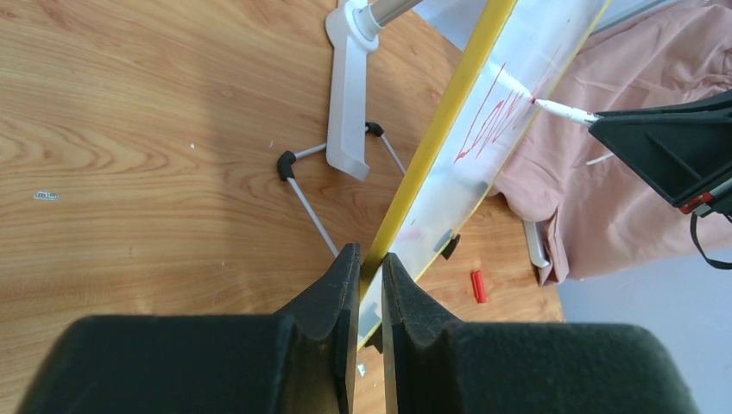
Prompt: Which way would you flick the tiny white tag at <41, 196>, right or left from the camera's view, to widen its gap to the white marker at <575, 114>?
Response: Left.

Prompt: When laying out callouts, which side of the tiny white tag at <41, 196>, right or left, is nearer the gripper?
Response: Right.

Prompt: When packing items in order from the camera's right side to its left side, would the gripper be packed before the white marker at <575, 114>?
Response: No.

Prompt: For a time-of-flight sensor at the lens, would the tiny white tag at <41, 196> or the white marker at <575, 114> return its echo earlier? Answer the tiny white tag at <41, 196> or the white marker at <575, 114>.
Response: The tiny white tag.

